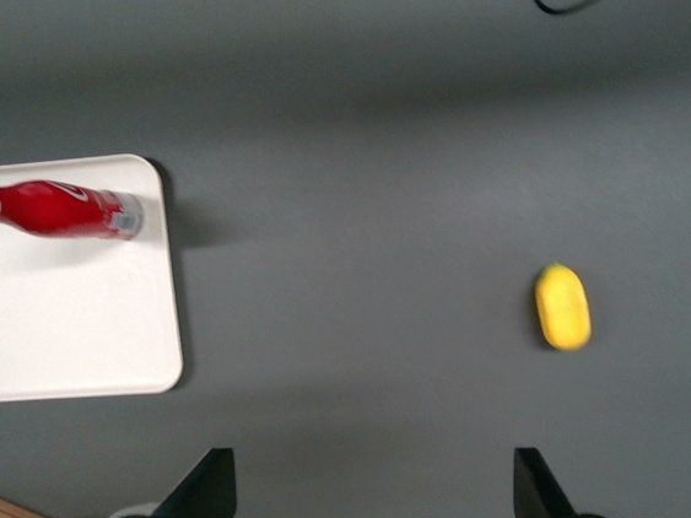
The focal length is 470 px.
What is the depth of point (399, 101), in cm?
49.0
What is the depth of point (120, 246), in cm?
51.8
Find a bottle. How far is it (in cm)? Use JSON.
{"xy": [42, 208], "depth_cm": 39.0}
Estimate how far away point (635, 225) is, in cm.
49.5
